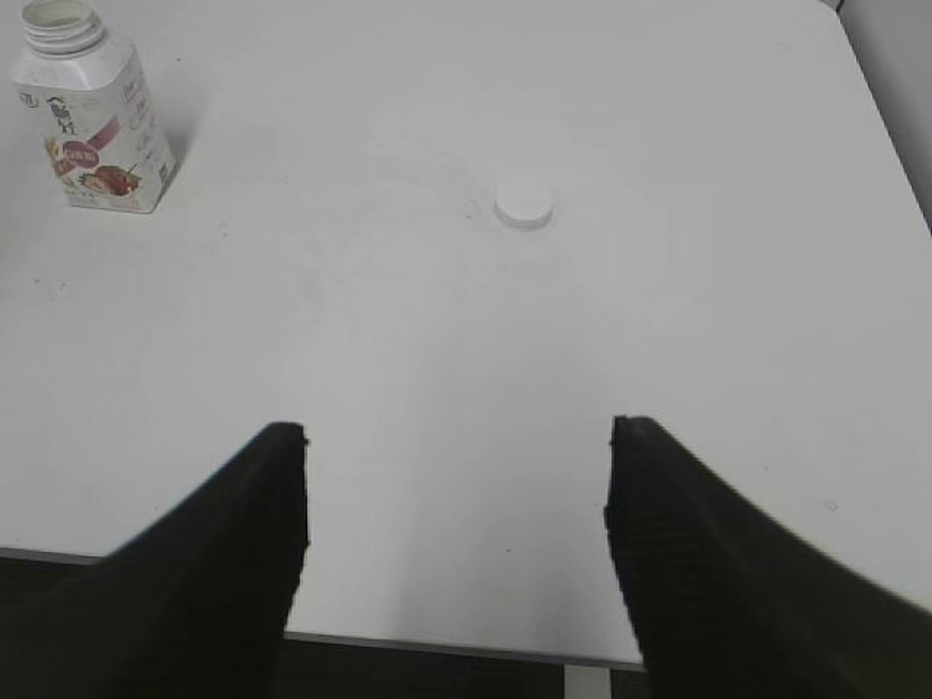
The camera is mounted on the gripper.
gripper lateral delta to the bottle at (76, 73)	left by 20 centimetres
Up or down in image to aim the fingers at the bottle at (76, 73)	up
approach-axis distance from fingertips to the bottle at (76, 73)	31 centimetres
